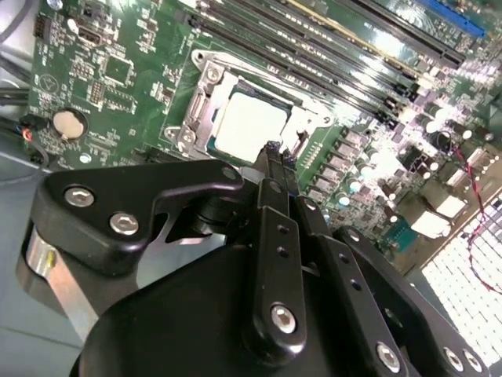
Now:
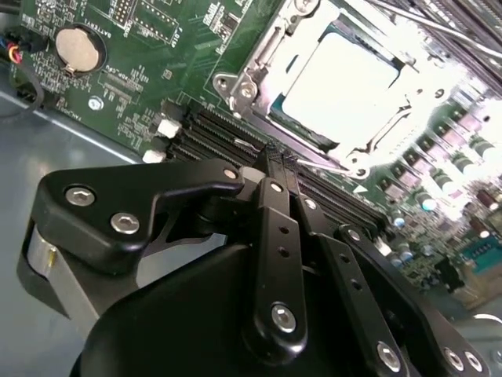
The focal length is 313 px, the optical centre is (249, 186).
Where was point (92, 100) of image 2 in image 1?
[83, 156]
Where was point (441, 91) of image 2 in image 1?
[328, 118]
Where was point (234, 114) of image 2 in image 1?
[182, 153]
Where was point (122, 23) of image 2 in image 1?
[96, 103]
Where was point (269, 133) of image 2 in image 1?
hidden
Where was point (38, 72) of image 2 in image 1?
[43, 142]
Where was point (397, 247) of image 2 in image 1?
hidden
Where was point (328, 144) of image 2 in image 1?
hidden
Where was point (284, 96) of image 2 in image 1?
[214, 138]
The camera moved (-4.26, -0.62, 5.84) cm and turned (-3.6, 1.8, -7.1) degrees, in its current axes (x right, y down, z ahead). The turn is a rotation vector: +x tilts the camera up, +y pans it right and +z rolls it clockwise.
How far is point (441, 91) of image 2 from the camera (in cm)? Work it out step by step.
In image 1: (328, 118)
Lens distortion: small
With the camera's turn undone = (328, 118) rotated by (3.6, -1.8, 7.1) degrees = (328, 108)
Parallax in x = 328 - 441 = -113 px
Pixels from centre = 328 - 249 = 79 px
Depth = (focal length × move right - pixels from centre × move ahead) / parallax = (313 × (-4.26) - 79 × 5.84) / (-113) = (-1333.38 - 461.36) / (-113) = -1794.74 / (-113) = 15.9 cm
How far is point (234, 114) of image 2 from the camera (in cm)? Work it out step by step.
In image 1: (182, 153)
Lens distortion: small
With the camera's turn undone = (182, 153) rotated by (3.6, -1.8, 7.1) degrees = (177, 124)
Parallax in x = 177 - 234 = -57 px
Pixels from centre = 177 - 249 = -72 px
Depth = (focal length × move right - pixels from centre × move ahead) / parallax = (313 × (-4.26) - (-72) × 5.84) / (-57) = (-1333.38 - (-420.48)) / (-57) = -912.9 / (-57) = 16.0 cm
